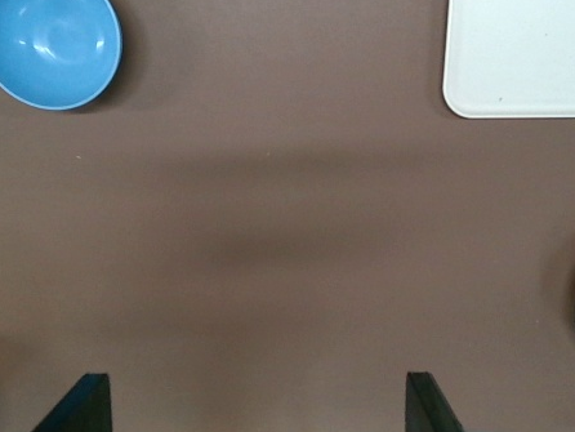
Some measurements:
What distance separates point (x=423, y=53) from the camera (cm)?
51.0 centimetres
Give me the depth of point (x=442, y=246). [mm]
578 millimetres
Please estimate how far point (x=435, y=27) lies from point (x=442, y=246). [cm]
24.3 centimetres
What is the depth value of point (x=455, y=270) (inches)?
23.1 inches
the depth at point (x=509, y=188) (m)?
0.557 metres
